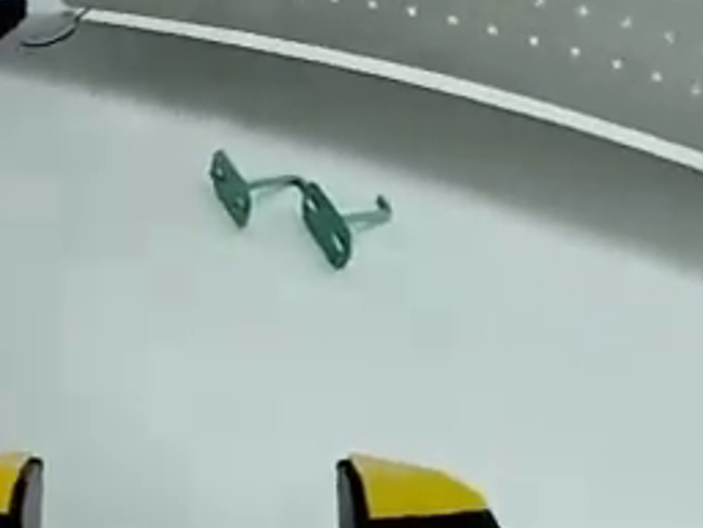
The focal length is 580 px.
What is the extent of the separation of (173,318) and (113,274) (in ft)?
0.136

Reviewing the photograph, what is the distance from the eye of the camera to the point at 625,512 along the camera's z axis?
0.191 m

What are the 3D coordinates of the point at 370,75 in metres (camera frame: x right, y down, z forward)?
(0.016, -0.122, 0.367)

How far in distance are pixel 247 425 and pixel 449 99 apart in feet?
0.775

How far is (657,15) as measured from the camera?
10.36 inches

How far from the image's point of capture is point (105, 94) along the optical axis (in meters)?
0.354

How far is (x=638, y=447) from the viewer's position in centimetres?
20.8

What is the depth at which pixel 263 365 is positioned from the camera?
0.230 m

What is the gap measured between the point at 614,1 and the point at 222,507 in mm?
302

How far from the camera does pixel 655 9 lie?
262 mm

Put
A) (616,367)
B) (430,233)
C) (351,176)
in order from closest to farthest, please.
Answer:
1. (616,367)
2. (430,233)
3. (351,176)

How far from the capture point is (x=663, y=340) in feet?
0.788

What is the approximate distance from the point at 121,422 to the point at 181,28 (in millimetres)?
322

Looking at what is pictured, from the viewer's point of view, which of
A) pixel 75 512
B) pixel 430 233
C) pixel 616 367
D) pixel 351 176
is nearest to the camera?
pixel 75 512

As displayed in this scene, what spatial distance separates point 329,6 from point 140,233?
189 mm

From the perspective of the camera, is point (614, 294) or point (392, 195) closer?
point (614, 294)

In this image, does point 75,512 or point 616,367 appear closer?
point 75,512

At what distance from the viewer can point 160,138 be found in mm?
323

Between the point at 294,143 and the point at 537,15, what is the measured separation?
0.525 feet

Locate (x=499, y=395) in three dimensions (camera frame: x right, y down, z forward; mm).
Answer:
(61, 52, 224)

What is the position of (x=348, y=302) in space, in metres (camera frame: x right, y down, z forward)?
(-0.001, 0.016, 0.252)

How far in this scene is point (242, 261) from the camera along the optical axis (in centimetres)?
26.5
